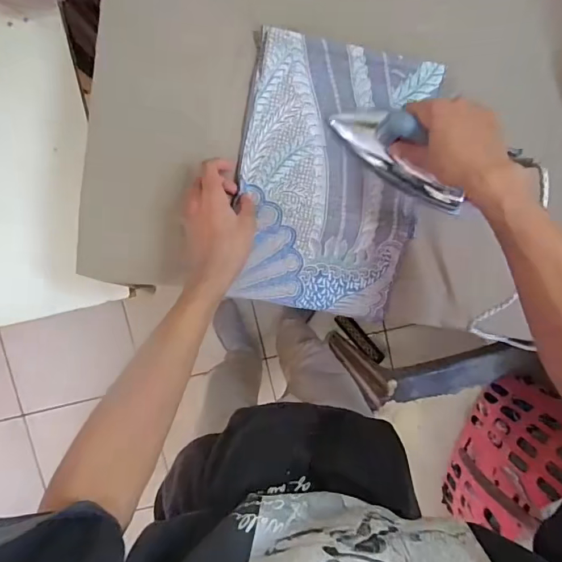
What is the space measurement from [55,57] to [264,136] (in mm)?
370

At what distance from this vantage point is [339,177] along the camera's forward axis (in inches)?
22.99

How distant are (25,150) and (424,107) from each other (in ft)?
2.056

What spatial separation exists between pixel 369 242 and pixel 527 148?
252 mm

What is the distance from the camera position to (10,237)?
783 millimetres

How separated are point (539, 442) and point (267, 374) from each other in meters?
0.876

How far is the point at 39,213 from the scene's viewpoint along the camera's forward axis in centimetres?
75.9

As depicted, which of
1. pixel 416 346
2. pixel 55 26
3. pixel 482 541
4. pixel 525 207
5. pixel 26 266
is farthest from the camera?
pixel 416 346

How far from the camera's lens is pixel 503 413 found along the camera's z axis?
880 mm

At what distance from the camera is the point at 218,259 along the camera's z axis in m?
0.485

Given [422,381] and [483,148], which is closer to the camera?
[483,148]

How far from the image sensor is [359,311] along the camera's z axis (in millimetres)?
603

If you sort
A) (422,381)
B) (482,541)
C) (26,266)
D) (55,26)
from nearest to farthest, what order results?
(482,541) < (55,26) < (26,266) < (422,381)

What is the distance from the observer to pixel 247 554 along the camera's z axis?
1.031ft

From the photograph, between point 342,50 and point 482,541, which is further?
point 342,50

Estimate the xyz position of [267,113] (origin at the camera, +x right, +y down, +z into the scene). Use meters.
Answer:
(-0.017, -0.212, 0.569)

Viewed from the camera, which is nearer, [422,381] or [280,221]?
[280,221]

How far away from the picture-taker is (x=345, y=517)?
388 mm

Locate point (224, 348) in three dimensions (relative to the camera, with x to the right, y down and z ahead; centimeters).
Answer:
(-17.8, 21.2, 141.7)

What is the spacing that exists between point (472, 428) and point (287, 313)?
25.49 inches

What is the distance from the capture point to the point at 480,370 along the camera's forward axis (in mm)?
1037

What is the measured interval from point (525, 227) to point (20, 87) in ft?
2.432

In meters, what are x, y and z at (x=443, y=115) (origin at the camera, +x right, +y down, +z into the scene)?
(0.168, -0.171, 0.466)
